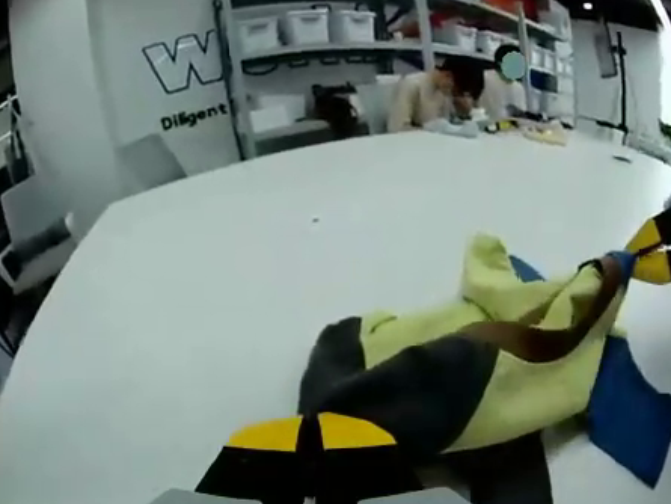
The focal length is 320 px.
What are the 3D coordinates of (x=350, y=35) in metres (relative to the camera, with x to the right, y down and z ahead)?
(0.136, -1.497, 1.849)

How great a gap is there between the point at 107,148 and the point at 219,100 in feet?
3.069

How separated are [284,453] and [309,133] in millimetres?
2534

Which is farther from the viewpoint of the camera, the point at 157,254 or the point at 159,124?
the point at 159,124

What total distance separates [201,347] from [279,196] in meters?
0.387

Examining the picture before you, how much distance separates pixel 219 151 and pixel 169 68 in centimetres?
82.0

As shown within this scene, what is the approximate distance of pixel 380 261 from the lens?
36.6 centimetres

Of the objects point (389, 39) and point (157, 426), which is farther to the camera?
point (389, 39)

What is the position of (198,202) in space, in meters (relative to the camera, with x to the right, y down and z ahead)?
(-0.298, -0.111, 0.652)

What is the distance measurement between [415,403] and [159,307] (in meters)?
0.314

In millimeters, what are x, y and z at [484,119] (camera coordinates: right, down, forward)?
(603, -531, 1108)

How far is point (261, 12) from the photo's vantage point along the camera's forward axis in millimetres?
2010

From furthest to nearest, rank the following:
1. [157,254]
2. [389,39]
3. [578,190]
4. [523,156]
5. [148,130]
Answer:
[389,39] → [148,130] → [523,156] → [578,190] → [157,254]

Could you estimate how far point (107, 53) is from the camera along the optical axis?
1.610 metres

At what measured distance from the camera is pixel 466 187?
56.2 cm

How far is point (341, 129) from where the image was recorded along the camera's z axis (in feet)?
6.701

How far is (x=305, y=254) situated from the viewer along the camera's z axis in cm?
39.7

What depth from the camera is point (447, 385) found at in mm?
127

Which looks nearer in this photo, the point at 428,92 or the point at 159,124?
the point at 428,92

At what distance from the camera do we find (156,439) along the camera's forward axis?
17.9 cm

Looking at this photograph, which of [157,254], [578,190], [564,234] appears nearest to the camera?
[564,234]

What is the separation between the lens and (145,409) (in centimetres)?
20.3

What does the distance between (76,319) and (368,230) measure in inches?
16.67
